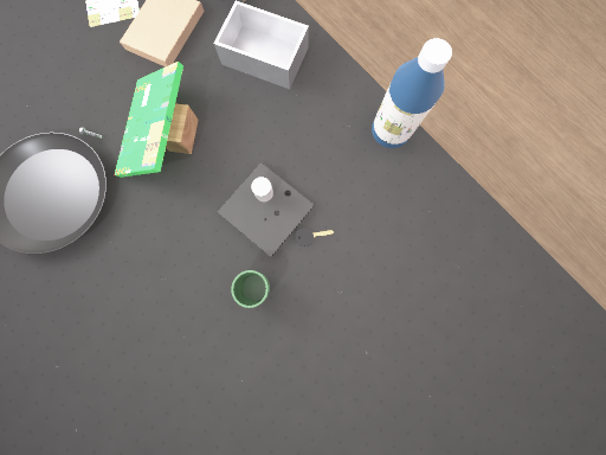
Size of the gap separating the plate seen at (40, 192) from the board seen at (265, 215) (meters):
0.162
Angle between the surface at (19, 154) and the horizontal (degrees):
35
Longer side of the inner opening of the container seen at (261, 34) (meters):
0.111
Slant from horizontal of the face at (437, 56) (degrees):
0
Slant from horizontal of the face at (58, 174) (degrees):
0
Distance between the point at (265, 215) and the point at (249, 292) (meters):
0.114
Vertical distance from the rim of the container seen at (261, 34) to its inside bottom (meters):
0.040
